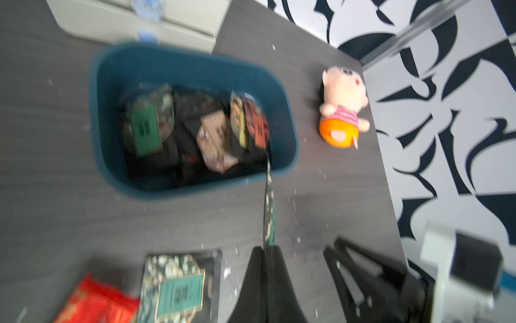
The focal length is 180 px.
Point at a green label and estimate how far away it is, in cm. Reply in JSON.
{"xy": [144, 118], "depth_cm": 20.5}
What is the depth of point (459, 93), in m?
0.485
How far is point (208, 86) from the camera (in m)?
0.292
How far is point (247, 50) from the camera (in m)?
0.373
